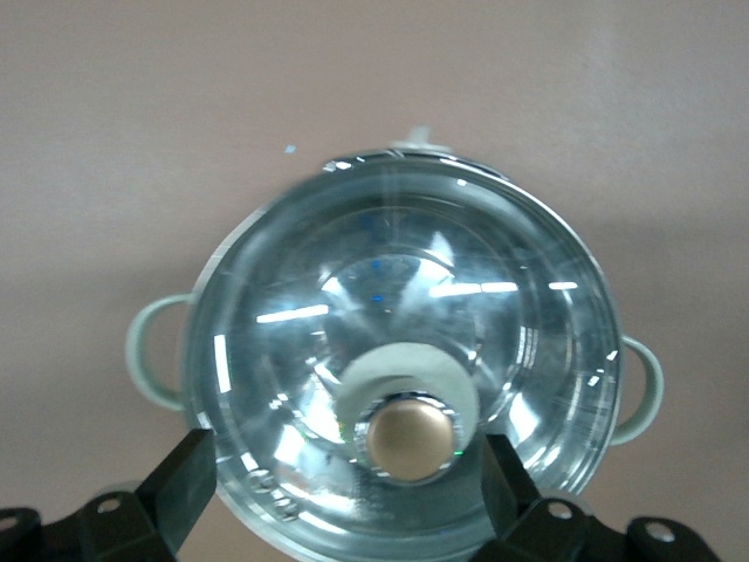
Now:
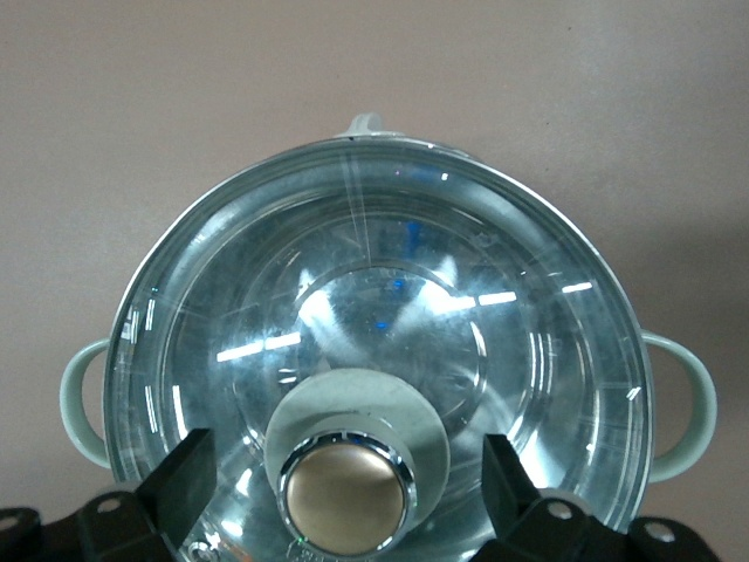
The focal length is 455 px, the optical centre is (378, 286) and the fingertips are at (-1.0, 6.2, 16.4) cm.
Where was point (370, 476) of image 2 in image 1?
[430, 424]
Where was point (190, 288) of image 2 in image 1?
[253, 266]
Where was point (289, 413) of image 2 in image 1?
[360, 375]
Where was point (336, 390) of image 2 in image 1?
[397, 359]
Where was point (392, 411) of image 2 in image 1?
[440, 378]
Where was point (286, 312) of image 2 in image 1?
[318, 285]
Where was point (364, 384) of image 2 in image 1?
[418, 355]
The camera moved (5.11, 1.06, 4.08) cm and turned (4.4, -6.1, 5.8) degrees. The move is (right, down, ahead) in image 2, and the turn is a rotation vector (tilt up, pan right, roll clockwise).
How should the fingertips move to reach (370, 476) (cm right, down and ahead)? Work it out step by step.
Same point in image 1: (430, 424)
Lens distortion: small
With the camera's turn undone = (430, 424) rotated by (-4.4, 6.1, -5.8) degrees = (498, 458)
Shift in x = 498 - 370 = 128 px
Pixels from centre = 498 - 378 = 120 px
Depth = (focal length * move right - pixels from centre * move ahead) / shift = (455 * 5.11 - 120 * 4.08) / 128 = (2325.05 - 489.6) / 128 = 1835.45 / 128 = 14.3 cm
Right of the camera = (x - centre x) * depth / focal length = (370 - 378) * 14.3 / 455 = -0.3 cm
Down from the camera = (y - centre y) * depth / focal length = (476 - 286) * 14.3 / 455 = 6.0 cm
From the fingertips = (right, down, depth) - fingertips = (-0.3, 6.0, 14.3) - (-1.0, 6.2, 16.4) = (0.7, -0.2, -2.1) cm
Would the fingertips close on that exact spot? yes
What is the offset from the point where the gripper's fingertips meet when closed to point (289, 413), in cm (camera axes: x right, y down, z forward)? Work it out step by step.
Same point in image 1: (360, 375)
Lens distortion: small
With the camera's turn undone = (360, 375) rotated by (-4.4, 6.1, -5.8) degrees = (420, 411)
Shift in x = 420 - 289 = 131 px
Pixels from centre = 420 - 378 = 42 px
Depth = (focal length * move right - pixels from centre * move ahead) / shift = (455 * 5.11 - 42 * 4.08) / 131 = (2325.05 - 171.36) / 131 = 2153.69 / 131 = 16.4 cm
Right of the camera = (x - centre x) * depth / focal length = (289 - 378) * 16.4 / 455 = -3.2 cm
Down from the camera = (y - centre y) * depth / focal length = (413 - 286) * 16.4 / 455 = 4.6 cm
From the fingertips = (right, down, depth) - fingertips = (-3.2, 4.6, 16.4) - (-1.0, 6.2, 16.4) = (-2.2, -1.6, 0.0) cm
Would the fingertips close on that exact spot? maybe
